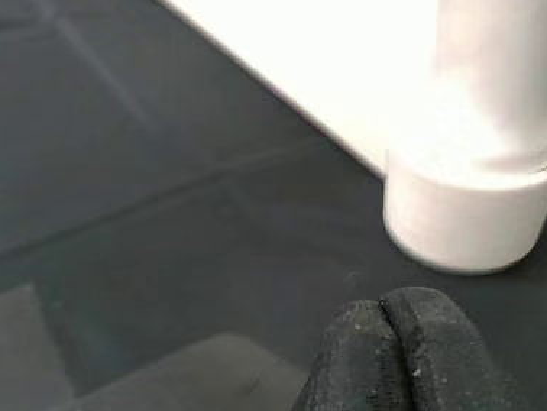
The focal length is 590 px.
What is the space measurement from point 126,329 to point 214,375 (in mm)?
32

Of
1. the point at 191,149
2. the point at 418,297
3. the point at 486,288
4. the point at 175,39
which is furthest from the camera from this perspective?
the point at 175,39

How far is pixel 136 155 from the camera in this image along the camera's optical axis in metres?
0.247

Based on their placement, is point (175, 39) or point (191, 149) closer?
point (191, 149)

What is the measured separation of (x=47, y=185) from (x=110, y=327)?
0.082 metres

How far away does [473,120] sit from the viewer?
0.526 ft

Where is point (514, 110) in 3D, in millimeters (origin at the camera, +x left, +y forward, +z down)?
(-66, 156, -26)

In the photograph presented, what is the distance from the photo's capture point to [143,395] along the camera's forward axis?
0.156 metres

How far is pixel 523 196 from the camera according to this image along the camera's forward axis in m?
0.162

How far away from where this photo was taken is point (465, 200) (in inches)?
6.50

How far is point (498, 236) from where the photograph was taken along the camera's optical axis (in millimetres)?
171

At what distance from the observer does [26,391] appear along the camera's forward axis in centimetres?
16.1

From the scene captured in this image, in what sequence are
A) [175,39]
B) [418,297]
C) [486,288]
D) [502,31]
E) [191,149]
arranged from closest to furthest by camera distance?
[418,297]
[502,31]
[486,288]
[191,149]
[175,39]

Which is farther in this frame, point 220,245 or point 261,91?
point 261,91

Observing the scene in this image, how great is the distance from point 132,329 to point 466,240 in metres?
0.103

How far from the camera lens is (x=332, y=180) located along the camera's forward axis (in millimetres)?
225

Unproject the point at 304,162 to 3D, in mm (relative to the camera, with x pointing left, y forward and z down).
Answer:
(-13, 235, -17)

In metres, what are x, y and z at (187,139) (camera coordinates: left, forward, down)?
(0.035, 0.255, -0.027)

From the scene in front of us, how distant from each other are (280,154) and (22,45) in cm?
17.9

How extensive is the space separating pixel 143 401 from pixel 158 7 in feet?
0.918

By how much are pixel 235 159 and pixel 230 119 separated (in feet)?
0.104

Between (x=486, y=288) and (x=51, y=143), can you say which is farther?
(x=51, y=143)

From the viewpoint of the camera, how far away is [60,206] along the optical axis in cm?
22.5
